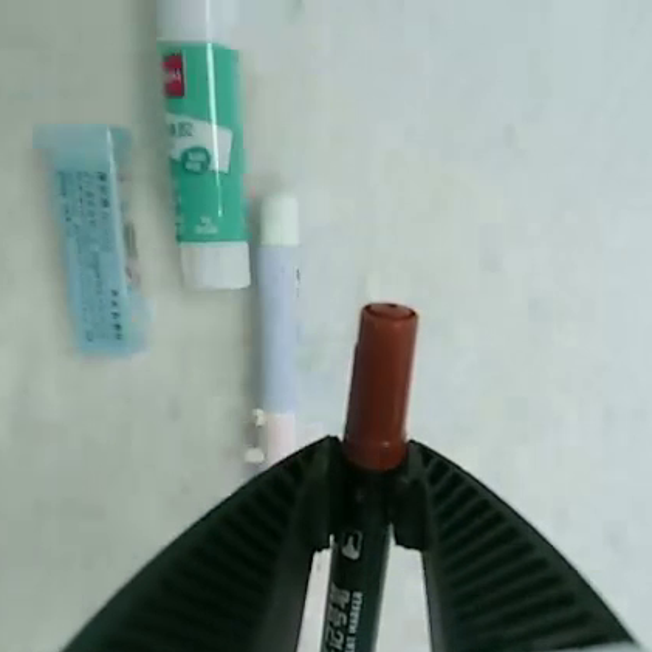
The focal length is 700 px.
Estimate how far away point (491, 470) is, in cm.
26.8
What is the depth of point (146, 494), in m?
0.253
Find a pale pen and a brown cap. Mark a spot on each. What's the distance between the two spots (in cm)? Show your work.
Pale pen: pixel (277, 302), depth: about 23.9 cm
Brown cap: pixel (383, 380), depth: about 12.8 cm
Gap in the image plane: about 4.5 cm
Depth gap = 23.9 - 12.8 = 11.1 cm
Distance = sqrt(gap in the image plane^2 + depth gap^2) = sqrt(4.5^2 + 11.1^2) = 12.0 cm
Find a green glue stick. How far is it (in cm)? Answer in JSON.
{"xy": [202, 147], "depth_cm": 20.7}
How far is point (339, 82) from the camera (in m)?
0.227
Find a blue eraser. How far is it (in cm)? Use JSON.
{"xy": [96, 239], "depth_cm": 22.0}
